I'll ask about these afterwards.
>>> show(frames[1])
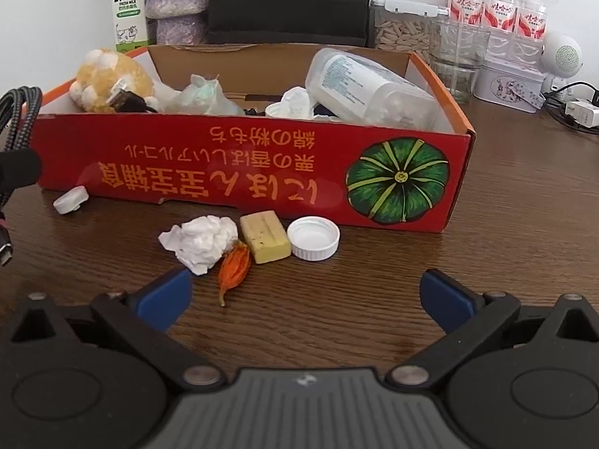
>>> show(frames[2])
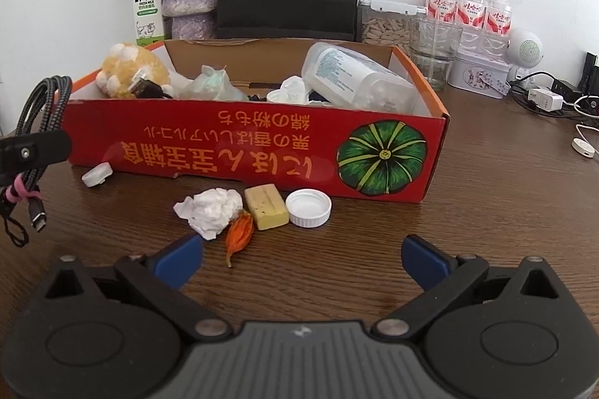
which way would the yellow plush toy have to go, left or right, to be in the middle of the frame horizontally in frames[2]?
right
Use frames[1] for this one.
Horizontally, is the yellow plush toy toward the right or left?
left
